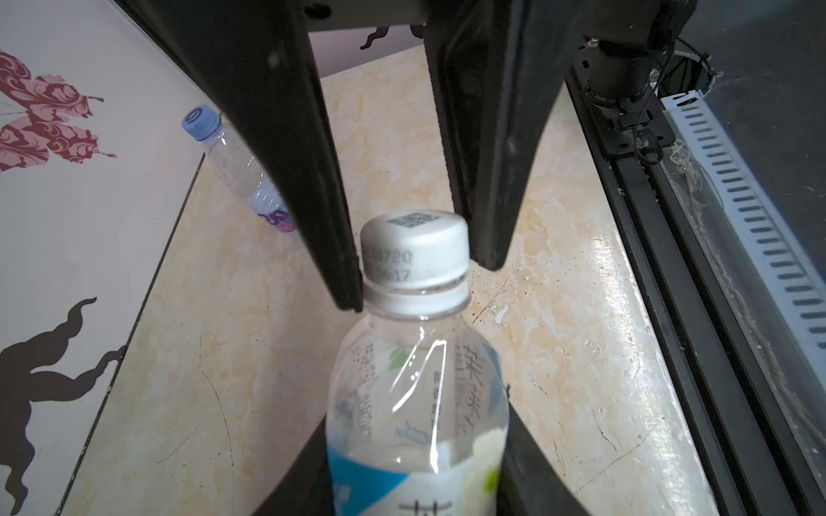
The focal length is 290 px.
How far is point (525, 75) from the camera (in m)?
0.055
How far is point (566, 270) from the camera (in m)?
0.309
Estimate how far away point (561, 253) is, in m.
0.319
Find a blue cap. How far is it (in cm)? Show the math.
Location: (202, 122)
Edge pixels: (190, 111), (212, 133)
Size in pixels = √((212 − 190)² + (133 − 111)²) = 31 px
Real size ≈ 2.9 cm
Distance from the camera = focal length × real size ÷ size in pixels = 290 × 2.9 ÷ 31 = 27.1 cm
